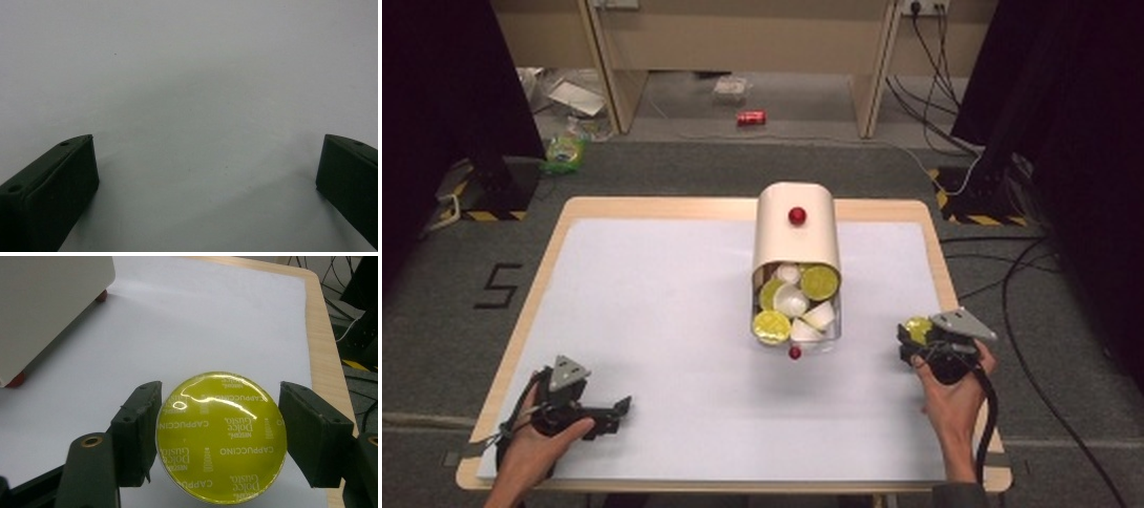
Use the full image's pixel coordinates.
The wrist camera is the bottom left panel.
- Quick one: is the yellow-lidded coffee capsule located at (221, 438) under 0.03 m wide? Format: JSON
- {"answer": false}
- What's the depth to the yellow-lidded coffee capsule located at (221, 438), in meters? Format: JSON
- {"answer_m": 0.073}
